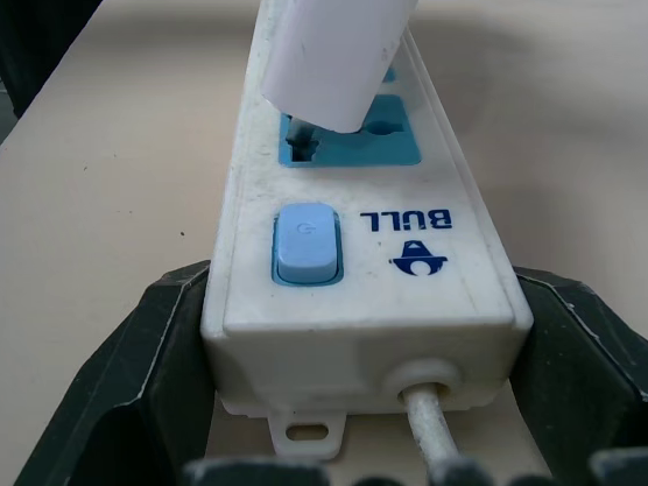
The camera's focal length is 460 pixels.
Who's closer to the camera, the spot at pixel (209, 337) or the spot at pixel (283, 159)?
the spot at pixel (209, 337)

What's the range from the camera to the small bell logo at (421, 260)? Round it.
0.08 m

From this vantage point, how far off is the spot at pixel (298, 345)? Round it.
0.08 m

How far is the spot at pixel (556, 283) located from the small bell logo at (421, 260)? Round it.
0.02 m

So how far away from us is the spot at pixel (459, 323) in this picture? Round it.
0.07 m

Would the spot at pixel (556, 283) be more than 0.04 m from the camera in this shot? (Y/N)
Y

